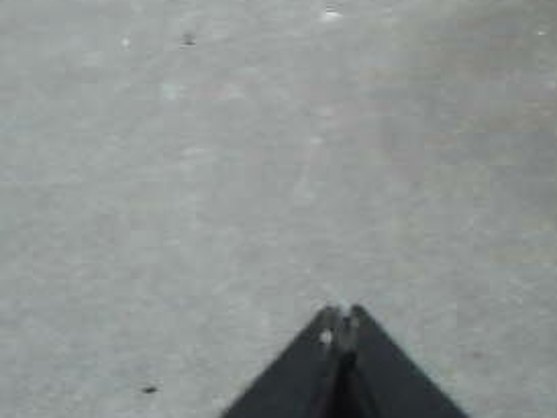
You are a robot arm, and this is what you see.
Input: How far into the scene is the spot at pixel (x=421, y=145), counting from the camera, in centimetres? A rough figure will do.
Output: 38
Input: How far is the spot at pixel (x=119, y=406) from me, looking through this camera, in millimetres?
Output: 285
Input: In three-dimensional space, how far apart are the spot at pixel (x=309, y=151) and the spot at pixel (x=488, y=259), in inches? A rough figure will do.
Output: 4
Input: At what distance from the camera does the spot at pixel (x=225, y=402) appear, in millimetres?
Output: 282
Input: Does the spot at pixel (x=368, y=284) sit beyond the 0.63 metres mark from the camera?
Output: no
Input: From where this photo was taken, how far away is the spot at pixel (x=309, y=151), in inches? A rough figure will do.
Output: 15
